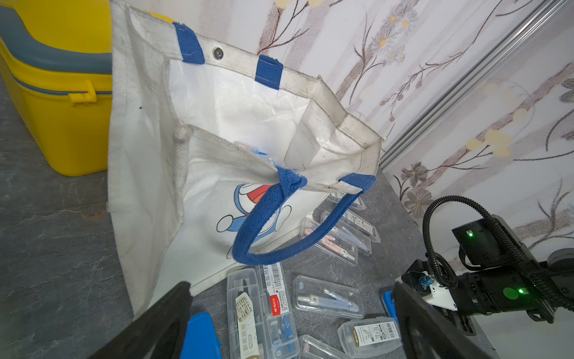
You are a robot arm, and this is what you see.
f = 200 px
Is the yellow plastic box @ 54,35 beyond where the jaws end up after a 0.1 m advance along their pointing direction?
Yes.
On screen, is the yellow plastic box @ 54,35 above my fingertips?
Yes.
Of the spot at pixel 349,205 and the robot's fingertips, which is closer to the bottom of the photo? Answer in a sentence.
The robot's fingertips are closer to the bottom edge than the spot at pixel 349,205.
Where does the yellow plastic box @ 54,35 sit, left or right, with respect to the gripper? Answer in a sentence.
Compared with the jaws, the yellow plastic box @ 54,35 is off to the left.
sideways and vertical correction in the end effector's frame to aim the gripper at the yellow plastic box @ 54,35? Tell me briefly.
Go 0.220 m to the left and 0.114 m up.
